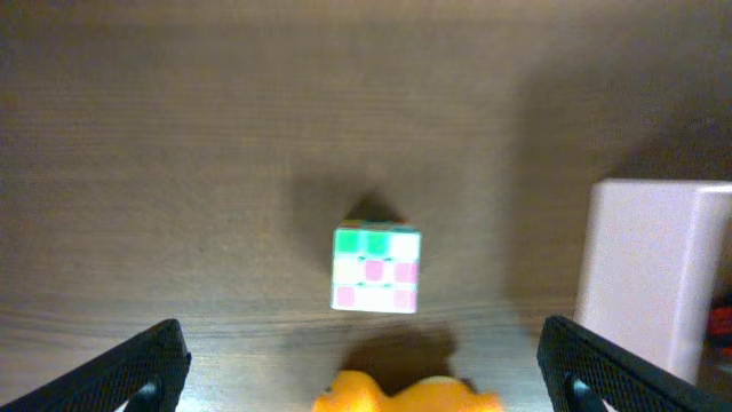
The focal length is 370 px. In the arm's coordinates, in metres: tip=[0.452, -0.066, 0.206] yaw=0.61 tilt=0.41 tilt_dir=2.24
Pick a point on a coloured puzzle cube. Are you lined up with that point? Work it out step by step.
Coloured puzzle cube: at (374, 245)
Where the gripper would land: (371, 246)
Error right in the image ~ 0.001 m
Error up in the image ~ 0.000 m
Image right, in the arm's axes = (cos(yaw), sin(yaw)) = (cos(0.61), sin(0.61)) = (0.820, 0.573)
Image up, in the arm's axes = (-sin(yaw), cos(yaw)) = (-0.573, 0.820)
Move = error right * image right + error up * image up = 0.001 * (0.820, 0.573) + 0.000 * (-0.573, 0.820) = (0.001, 0.001) m
Goal = tip + move = (0.452, -0.066) + (0.001, 0.001) = (0.453, -0.065) m
Distance to move = sqrt(0.001**2 + 0.001**2) = 0.001 m
Lined up (within 0.02 m)? 0.001 < 0.02, so yes
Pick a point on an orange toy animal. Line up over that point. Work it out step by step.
Orange toy animal: at (438, 394)
Where the gripper would land: (371, 246)
Error right in the image ~ 0.050 m
Error up in the image ~ -0.112 m
Image right, in the arm's axes = (cos(yaw), sin(yaw)) = (cos(0.61), sin(0.61)) = (0.820, 0.573)
Image up, in the arm's axes = (-sin(yaw), cos(yaw)) = (-0.573, 0.820)
Move = error right * image right + error up * image up = 0.050 * (0.820, 0.573) + (-0.112) * (-0.573, 0.820) = (0.105, -0.063) m
Goal = tip + move = (0.452, -0.066) + (0.105, -0.063) = (0.557, -0.129) m
Distance to move = sqrt(0.105**2 + (-0.063)**2) = 0.122 m
Already lined up (within 0.02 m)? 0.122 >= 0.02, so no
